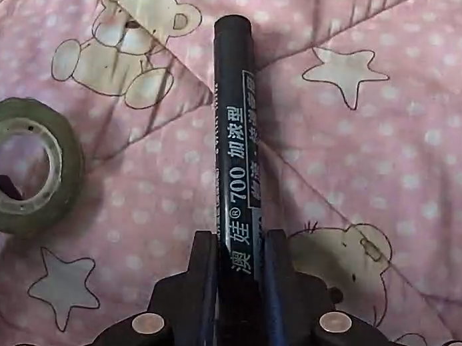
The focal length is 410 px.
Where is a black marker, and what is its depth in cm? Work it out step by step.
Location: (241, 313)
Endpoints: (218, 222), (261, 220)
Size in pixels = √((261 − 218)² + (222 − 220)²) = 43 px
Actual size ≈ 1.2 cm
Distance from the camera = focal length × actual size / size in pixels = 410 × 1.2 / 43 = 11.4 cm
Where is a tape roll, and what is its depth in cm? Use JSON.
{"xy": [7, 118], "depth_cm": 13.1}
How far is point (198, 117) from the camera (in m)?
0.14
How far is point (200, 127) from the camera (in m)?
0.14
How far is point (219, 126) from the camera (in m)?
0.13
